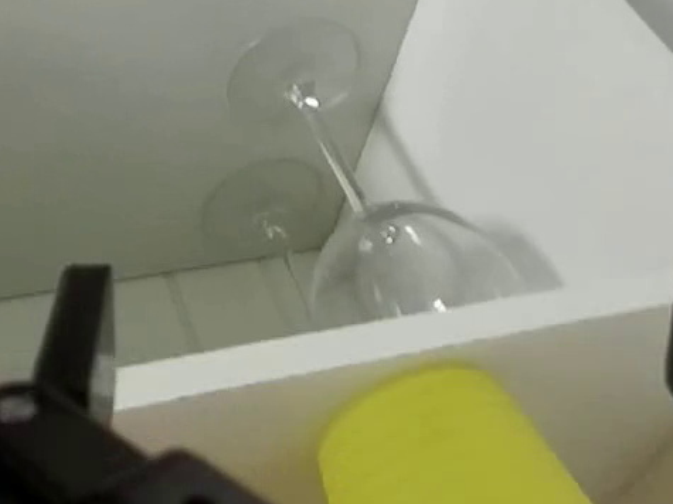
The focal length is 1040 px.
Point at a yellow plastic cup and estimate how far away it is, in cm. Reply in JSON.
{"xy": [435, 455], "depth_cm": 27.0}
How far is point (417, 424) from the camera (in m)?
0.278
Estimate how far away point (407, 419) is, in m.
0.279
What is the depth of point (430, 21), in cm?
53.5
